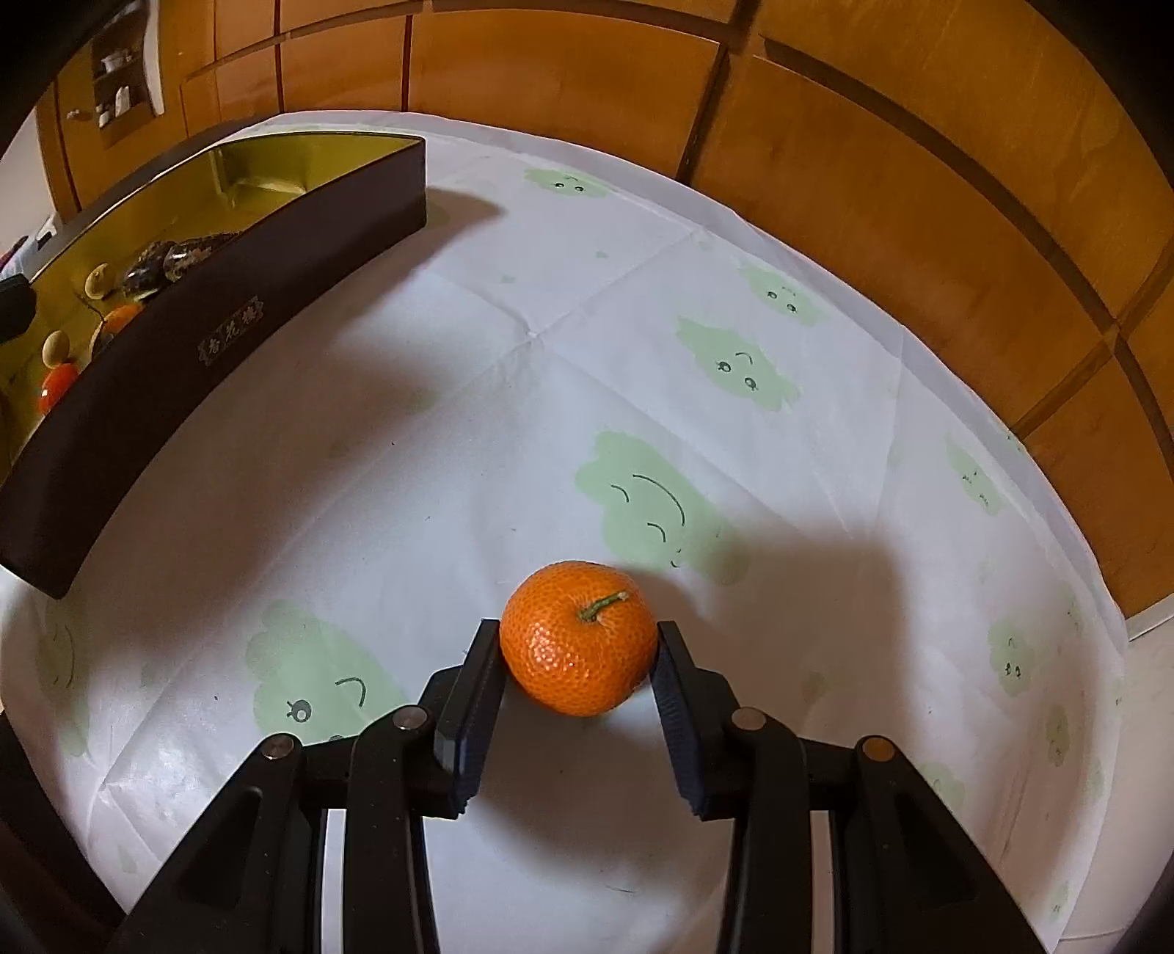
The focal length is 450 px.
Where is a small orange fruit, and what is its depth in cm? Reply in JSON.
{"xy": [577, 627], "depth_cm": 9.8}
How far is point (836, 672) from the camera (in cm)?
14.1
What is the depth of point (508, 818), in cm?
10.3
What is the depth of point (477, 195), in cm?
23.5
